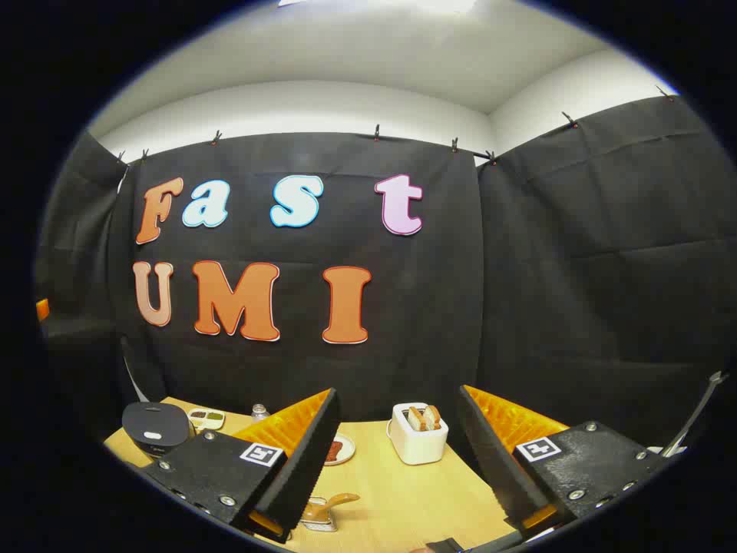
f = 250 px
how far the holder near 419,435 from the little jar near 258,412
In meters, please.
0.437 meters.
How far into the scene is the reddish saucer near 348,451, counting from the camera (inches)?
21.5 inches.
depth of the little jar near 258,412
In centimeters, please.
53.9 centimeters.
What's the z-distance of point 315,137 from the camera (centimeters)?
82.2 centimeters.
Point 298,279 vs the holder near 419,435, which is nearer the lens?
The holder near 419,435.
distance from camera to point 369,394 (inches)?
31.3 inches.
